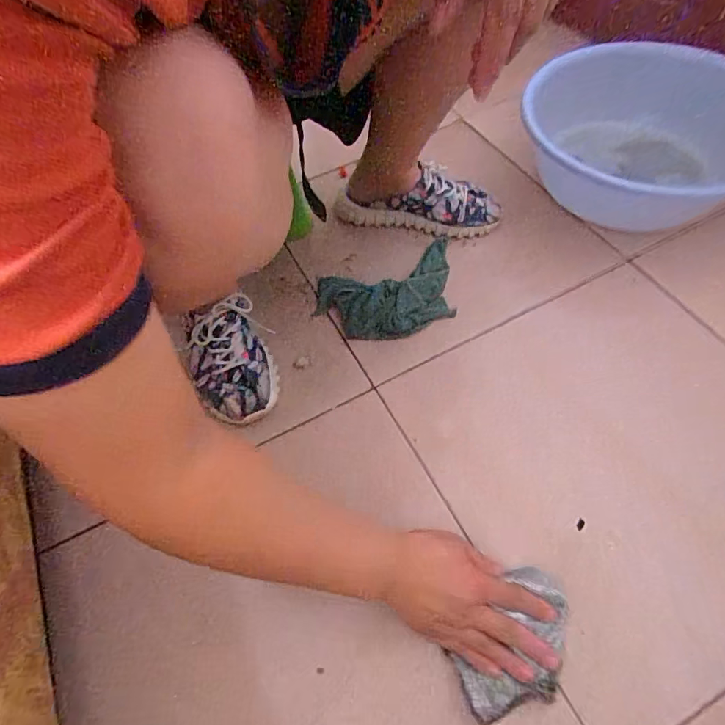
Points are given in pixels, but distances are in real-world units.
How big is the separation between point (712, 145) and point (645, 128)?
0.120 meters

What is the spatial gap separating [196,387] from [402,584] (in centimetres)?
29.7

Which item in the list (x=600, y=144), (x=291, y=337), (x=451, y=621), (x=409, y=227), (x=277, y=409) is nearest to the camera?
(x=451, y=621)

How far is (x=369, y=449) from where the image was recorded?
0.516 m

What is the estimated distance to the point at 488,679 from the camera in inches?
15.70

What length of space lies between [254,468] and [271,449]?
30 mm

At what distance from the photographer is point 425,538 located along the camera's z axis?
417mm

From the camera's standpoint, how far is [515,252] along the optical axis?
0.666 meters

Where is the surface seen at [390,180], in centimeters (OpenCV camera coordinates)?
(3.8, -25.2, 63.5)

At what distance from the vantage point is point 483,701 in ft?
1.277

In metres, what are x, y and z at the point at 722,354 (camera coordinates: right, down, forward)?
(0.443, -0.009, 0.563)

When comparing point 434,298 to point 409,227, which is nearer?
point 434,298

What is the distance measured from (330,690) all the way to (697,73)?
0.918 metres

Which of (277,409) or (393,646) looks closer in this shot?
(393,646)

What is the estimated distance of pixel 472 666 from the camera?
406 mm

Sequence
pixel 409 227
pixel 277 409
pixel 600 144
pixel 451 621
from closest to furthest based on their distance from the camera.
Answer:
1. pixel 451 621
2. pixel 277 409
3. pixel 409 227
4. pixel 600 144

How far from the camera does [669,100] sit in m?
0.705

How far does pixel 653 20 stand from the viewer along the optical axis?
74.9 cm

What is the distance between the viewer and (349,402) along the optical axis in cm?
55.0

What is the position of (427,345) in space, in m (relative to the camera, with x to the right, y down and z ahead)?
(0.085, -0.023, 0.597)

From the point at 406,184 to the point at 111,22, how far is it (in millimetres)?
497

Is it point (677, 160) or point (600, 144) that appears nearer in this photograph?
point (677, 160)

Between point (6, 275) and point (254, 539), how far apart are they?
32.5cm
